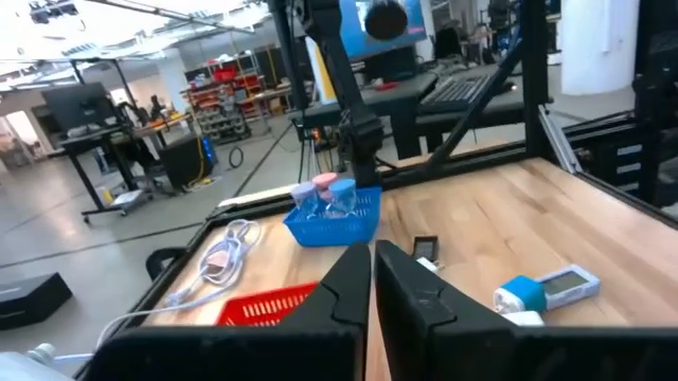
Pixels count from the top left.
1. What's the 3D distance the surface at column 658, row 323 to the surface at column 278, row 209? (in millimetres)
Around 628 mm, point to point.
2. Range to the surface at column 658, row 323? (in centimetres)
30.7 cm from the camera.
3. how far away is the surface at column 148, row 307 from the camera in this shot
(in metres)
0.519 m or so.
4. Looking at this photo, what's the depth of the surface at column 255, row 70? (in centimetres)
Its depth is about 500.6 cm.
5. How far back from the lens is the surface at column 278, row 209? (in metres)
The camera is 0.760 m from the surface at column 278, row 209.
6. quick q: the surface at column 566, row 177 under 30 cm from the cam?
no
